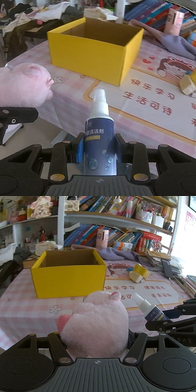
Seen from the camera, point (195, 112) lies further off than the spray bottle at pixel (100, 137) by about 0.208 m.
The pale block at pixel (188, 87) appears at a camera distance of 0.357 m.
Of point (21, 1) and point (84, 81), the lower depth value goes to point (84, 81).
